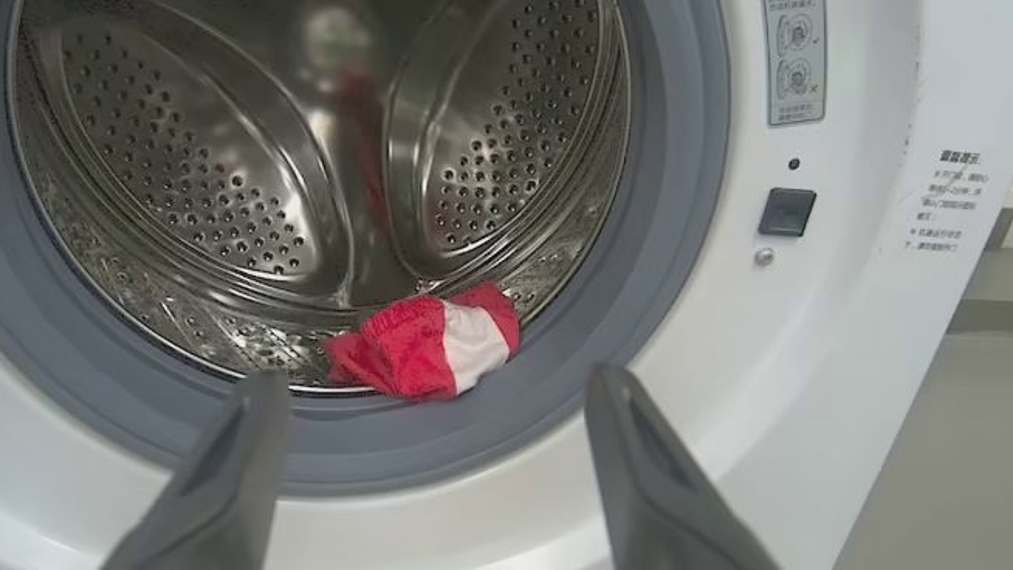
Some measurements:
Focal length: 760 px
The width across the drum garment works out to 5.8 centimetres.
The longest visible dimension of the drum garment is 11.6 centimetres.
